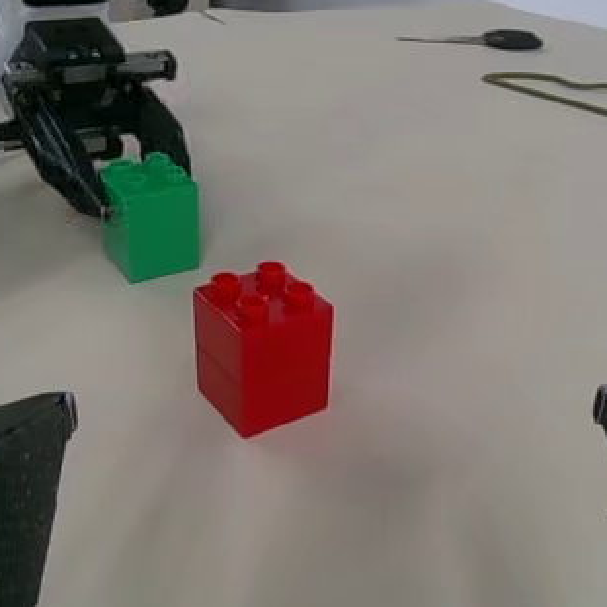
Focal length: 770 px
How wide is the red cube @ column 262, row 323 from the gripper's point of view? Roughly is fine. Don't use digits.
Four centimetres
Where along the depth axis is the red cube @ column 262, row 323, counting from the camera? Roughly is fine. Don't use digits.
Twenty-two centimetres
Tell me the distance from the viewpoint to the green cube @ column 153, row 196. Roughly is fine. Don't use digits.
Thirty centimetres
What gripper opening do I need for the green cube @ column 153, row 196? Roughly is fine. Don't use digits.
Four centimetres
